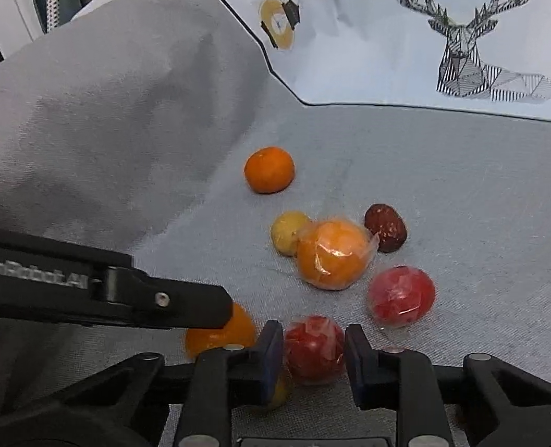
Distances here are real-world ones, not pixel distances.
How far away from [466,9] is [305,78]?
20.6 centimetres

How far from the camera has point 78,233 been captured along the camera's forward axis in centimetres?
24.7

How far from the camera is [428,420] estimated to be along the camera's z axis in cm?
6.1

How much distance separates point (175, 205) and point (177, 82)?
99 mm

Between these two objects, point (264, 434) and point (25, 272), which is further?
point (264, 434)

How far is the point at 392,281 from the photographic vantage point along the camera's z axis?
180 millimetres

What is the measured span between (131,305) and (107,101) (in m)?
0.189

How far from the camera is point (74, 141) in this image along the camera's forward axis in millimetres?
231

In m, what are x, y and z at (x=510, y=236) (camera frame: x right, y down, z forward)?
(0.141, 0.007, 0.205)

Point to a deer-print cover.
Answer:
(475,7)

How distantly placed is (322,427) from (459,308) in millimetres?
93

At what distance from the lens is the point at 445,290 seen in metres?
0.194

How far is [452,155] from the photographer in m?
0.275

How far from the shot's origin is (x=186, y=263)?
27.0 centimetres

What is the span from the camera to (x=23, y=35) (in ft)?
2.382

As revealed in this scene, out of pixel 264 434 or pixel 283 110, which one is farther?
pixel 283 110

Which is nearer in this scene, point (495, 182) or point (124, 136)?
point (495, 182)

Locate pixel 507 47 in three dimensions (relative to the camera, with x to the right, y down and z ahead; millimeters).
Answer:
(239, -191, 329)
